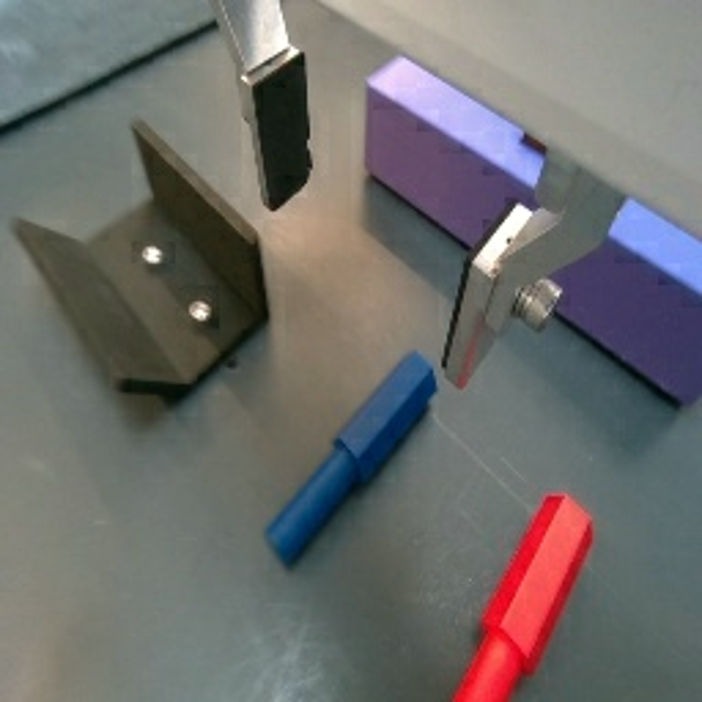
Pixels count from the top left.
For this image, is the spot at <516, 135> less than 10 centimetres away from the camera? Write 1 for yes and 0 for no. 0
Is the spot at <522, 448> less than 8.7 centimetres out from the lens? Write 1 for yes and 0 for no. 0
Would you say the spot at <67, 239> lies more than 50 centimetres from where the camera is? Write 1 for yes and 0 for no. 0
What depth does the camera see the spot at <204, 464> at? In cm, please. 21.1 centimetres
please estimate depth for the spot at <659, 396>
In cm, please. 23.2 centimetres
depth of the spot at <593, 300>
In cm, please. 23.3 centimetres
